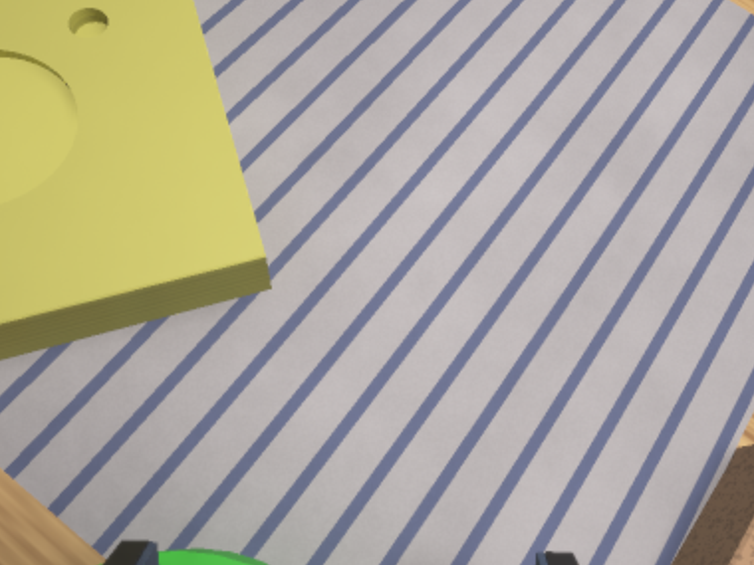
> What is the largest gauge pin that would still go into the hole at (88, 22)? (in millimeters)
11
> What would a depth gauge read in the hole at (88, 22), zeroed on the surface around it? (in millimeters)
6
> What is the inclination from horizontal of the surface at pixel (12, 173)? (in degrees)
0
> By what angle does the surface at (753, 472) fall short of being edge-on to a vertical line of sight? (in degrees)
0
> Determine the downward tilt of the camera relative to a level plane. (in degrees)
69
